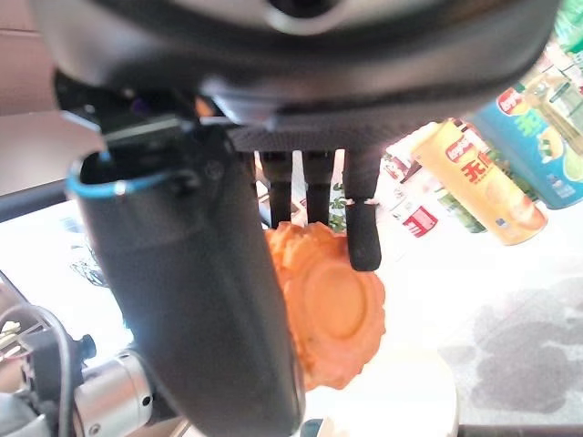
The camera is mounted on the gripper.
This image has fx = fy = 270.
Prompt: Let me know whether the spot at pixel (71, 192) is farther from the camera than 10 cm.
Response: no

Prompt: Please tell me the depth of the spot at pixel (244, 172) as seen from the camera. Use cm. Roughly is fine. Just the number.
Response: 7

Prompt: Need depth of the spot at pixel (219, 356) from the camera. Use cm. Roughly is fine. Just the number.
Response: 7

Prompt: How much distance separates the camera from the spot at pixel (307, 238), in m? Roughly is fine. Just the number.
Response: 0.13

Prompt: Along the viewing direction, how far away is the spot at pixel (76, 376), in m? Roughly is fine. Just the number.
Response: 0.24

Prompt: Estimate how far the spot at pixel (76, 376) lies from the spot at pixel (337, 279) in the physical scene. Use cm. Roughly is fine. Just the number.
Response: 26

